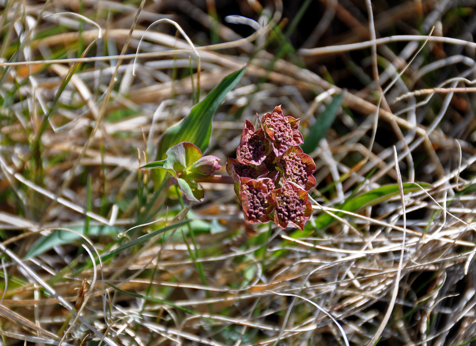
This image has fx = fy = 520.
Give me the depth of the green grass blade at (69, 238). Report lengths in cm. about 21.4 centimeters
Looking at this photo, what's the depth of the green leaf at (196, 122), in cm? about 19.9 centimeters
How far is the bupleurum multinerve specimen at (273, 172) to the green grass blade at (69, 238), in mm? about 91 millimeters
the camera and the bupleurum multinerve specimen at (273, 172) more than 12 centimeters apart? yes
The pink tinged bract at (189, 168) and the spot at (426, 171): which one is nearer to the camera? the pink tinged bract at (189, 168)
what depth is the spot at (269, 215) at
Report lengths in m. about 0.176 meters
